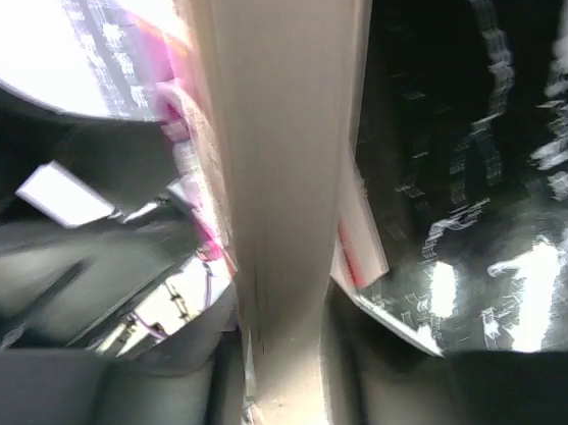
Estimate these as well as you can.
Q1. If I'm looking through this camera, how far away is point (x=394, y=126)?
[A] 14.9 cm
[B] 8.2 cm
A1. A

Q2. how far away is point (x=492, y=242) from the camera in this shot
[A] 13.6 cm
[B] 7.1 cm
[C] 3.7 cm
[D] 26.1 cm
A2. A

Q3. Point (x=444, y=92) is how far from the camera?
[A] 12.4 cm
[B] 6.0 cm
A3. A

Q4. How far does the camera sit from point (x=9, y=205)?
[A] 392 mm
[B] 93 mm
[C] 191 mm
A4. C

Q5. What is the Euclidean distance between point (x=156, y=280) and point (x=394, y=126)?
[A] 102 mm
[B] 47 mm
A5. A

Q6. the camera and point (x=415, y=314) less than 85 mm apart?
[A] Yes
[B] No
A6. B

